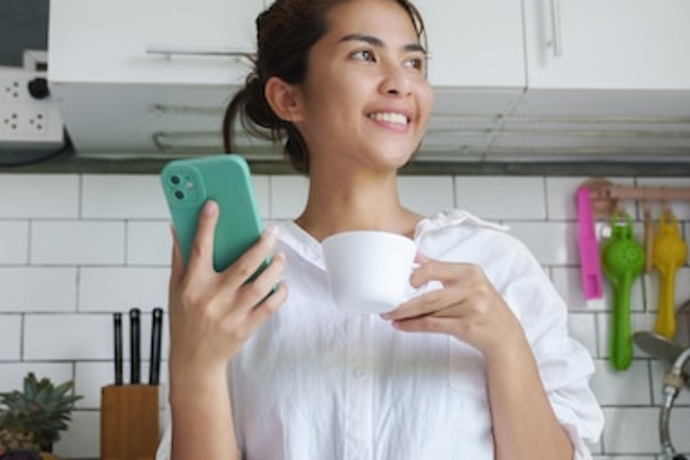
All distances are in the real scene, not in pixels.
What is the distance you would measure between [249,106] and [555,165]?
1.03 metres

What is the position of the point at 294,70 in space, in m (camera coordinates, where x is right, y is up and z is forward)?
(-0.06, 0.19, 1.41)

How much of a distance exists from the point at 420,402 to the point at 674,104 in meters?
1.12

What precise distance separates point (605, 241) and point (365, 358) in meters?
1.22

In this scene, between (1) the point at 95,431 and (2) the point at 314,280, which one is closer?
(2) the point at 314,280

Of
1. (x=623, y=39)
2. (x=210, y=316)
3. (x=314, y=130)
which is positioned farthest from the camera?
(x=623, y=39)

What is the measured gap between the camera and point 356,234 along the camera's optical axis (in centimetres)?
104

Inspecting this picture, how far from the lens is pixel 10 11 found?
237 cm

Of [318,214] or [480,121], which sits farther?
[480,121]

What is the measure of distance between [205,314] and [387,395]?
22cm

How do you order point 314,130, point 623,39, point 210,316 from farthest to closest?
point 623,39
point 314,130
point 210,316

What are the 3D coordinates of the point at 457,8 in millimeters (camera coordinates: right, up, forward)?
(197, 389, 2053)

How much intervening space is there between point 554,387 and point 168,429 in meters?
0.43

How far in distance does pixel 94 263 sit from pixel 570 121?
95cm

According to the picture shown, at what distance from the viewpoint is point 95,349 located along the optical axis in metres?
2.21

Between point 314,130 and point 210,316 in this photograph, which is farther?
point 314,130

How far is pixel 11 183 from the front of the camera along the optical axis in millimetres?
2267

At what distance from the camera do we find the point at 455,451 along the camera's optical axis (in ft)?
4.00

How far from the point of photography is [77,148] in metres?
2.26

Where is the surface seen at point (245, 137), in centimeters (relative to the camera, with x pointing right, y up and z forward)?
(-19, 17, 217)

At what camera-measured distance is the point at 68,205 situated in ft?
7.45

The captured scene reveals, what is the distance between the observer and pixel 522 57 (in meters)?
2.04

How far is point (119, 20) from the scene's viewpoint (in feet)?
6.52
